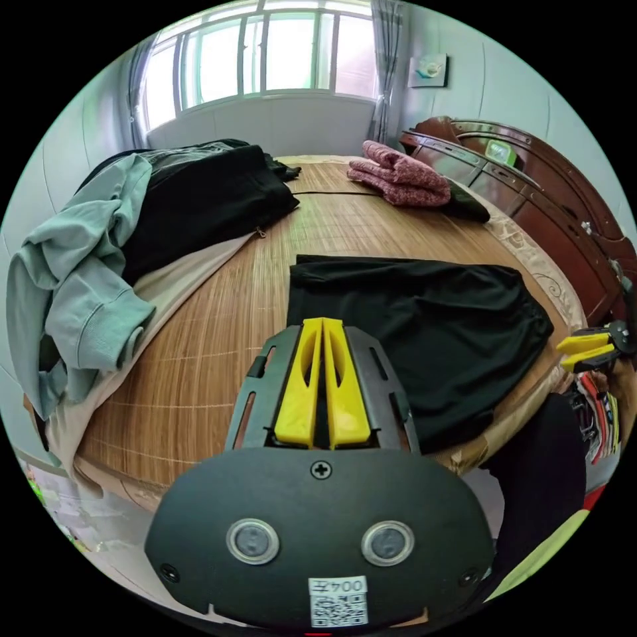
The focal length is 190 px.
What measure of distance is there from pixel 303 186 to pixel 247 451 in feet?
2.607

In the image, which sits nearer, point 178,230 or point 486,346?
point 486,346

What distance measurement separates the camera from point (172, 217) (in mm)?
282

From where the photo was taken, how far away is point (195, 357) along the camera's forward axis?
22.7cm

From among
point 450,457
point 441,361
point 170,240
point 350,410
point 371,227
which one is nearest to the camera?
point 350,410

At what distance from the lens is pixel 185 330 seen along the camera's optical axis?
0.250m

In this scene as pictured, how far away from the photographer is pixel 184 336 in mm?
244

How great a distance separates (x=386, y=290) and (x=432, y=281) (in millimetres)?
105

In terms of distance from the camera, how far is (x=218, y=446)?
0.535 feet

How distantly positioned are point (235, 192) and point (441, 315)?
1.699 feet

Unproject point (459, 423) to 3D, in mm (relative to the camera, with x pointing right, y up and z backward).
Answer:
(166, -120, -170)

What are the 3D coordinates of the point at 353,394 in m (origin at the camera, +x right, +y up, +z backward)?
(0.013, -0.030, -0.075)

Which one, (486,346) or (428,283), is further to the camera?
(428,283)

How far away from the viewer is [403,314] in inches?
10.74

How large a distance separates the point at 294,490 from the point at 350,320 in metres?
0.237

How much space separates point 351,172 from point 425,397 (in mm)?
852

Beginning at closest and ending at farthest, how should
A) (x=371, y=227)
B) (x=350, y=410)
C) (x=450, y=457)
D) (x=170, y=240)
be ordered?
(x=350, y=410) → (x=450, y=457) → (x=170, y=240) → (x=371, y=227)

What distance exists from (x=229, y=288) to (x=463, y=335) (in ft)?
1.331

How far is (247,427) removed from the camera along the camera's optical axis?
0.197 feet

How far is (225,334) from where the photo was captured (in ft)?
0.824

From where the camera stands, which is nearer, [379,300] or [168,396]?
[168,396]

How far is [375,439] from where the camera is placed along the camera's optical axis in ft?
0.197

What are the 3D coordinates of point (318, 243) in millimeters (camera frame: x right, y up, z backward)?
(-8, 173, -385)
